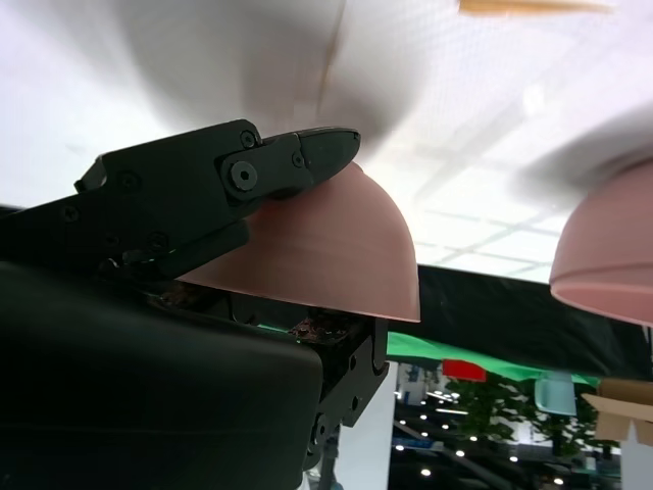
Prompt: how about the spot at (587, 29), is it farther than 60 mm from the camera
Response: Yes

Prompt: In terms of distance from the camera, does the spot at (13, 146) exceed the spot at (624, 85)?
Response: Yes

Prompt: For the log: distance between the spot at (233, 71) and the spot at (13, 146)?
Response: About 212 mm

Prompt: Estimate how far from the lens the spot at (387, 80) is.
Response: About 172 mm

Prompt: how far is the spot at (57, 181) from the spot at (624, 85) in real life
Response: About 407 mm

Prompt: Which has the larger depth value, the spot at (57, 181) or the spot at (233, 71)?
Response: The spot at (57, 181)

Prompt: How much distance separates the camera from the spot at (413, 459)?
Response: About 4435 mm

